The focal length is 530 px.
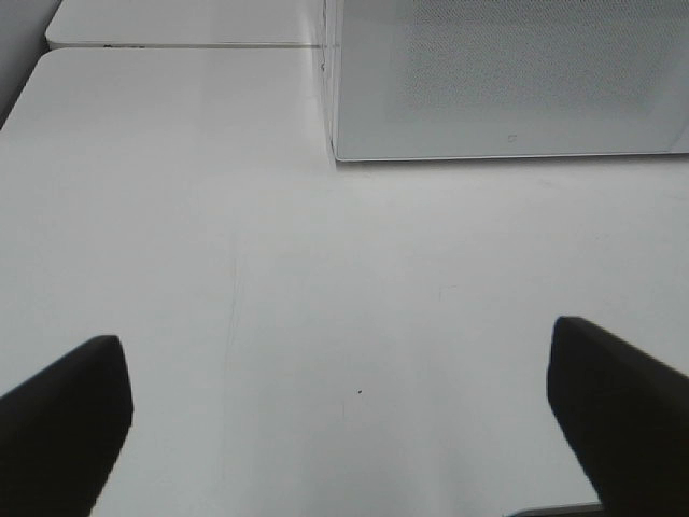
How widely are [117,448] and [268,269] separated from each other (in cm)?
34.2

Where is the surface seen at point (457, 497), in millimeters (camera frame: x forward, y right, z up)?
(342, 73, -167)

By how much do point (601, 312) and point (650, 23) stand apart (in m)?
0.248

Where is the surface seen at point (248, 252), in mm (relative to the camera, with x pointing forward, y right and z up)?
(468, -83, -16)

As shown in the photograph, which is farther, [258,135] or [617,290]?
[258,135]

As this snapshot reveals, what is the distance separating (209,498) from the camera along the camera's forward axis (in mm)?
336

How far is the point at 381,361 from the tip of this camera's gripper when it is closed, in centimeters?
29.2

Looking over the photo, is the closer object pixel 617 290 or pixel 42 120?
pixel 617 290

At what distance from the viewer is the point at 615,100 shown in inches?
20.10

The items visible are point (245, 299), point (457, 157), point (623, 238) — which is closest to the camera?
point (245, 299)

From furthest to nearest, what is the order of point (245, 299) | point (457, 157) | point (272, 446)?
point (457, 157), point (245, 299), point (272, 446)

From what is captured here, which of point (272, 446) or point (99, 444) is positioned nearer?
point (99, 444)

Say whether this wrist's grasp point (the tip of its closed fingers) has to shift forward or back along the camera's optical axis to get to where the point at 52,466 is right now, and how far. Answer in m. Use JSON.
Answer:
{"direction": "back", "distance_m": 0.030}

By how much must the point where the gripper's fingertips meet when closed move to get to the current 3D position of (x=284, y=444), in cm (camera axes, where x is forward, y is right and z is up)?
(23.9, -3.9, -10.9)

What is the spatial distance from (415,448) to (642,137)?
400 millimetres

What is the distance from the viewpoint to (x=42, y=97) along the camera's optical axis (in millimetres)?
606

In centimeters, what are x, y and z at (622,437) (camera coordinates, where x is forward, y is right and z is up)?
(9.6, 5.0, -3.6)

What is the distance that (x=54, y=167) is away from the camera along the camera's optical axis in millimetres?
530

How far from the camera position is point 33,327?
410 mm

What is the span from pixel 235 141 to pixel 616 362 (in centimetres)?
51.6

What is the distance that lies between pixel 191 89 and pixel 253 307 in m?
0.320

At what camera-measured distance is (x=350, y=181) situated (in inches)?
21.06

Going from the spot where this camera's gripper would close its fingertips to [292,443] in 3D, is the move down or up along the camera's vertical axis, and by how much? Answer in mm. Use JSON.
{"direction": "down", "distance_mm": 109}

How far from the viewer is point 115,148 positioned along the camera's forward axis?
1.816ft

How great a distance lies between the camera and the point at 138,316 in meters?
0.421

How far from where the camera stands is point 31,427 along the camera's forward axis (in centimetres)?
8.6

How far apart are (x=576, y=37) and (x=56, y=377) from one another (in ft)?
1.576
